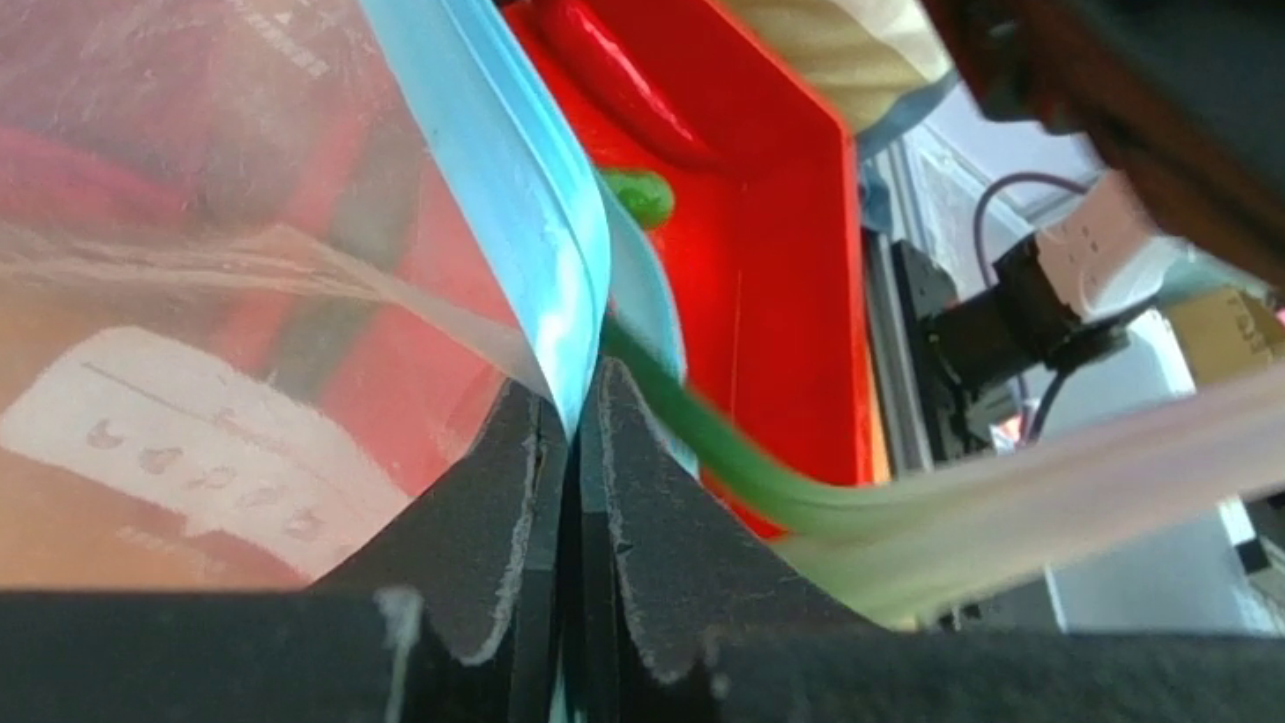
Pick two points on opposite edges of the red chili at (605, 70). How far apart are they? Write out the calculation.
True span ≈ 13.7 cm
Opposite edges: (544, 3), (695, 168)
Span in the image = √((695 − 544)² + (168 − 3)²) = 224 px
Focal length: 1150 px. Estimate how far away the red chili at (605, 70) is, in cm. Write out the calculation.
Distance from the camera = focal length × true span / span in the image = 1150 × 13.7 / 224 = 70.3 cm
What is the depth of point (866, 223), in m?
0.852
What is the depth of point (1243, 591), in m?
1.000
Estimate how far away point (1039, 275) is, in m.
0.731
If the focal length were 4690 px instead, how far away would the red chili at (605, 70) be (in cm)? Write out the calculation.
Distance from the camera = focal length × true span / span in the image = 4690 × 13.7 / 224 = 286.8 cm
